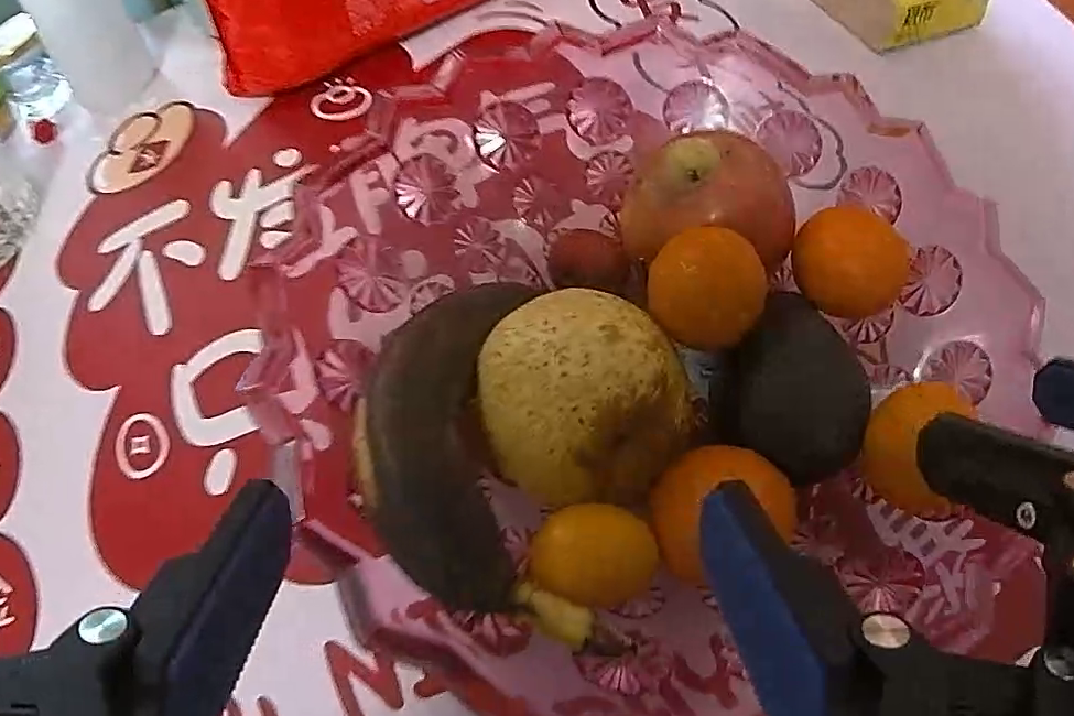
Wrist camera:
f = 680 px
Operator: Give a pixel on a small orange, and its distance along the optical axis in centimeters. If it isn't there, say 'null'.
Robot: x=593, y=554, 17.8 cm
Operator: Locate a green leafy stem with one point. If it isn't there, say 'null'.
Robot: null
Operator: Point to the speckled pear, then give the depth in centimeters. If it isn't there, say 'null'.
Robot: x=579, y=409, 18.3 cm
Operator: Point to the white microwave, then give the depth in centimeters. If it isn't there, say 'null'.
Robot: null
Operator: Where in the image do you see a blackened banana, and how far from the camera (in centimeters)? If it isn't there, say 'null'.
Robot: x=431, y=453, 18.3 cm
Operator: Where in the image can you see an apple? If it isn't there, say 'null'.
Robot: x=706, y=194
